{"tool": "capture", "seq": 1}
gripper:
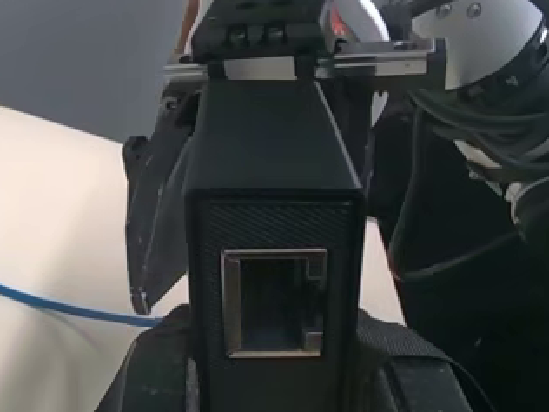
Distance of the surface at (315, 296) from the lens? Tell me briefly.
The surface at (315, 296) sits about 8.1 centimeters away.
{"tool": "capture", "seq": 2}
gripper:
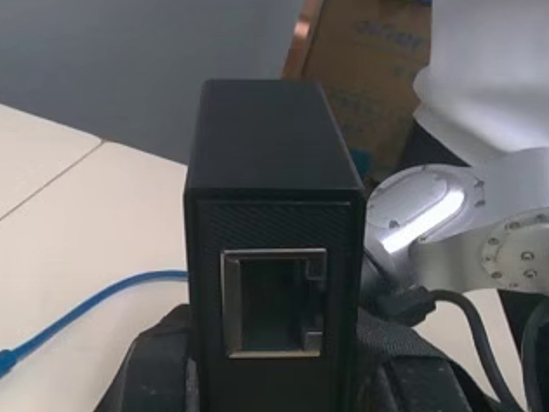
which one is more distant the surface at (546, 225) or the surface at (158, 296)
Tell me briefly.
The surface at (158, 296) sits farther back.
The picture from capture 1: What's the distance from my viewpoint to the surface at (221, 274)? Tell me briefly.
It's 7.9 centimeters away.
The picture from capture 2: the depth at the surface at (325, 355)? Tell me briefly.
It's roughly 8.0 centimeters from the lens.
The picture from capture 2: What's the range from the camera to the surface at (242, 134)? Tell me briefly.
Roughly 9.3 centimeters.
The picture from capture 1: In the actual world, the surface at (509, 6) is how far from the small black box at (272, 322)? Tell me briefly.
Close to 22.9 centimeters.
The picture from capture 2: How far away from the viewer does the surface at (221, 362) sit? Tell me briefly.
The depth is 7.9 centimeters.
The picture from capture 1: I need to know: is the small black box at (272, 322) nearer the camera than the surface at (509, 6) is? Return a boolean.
True
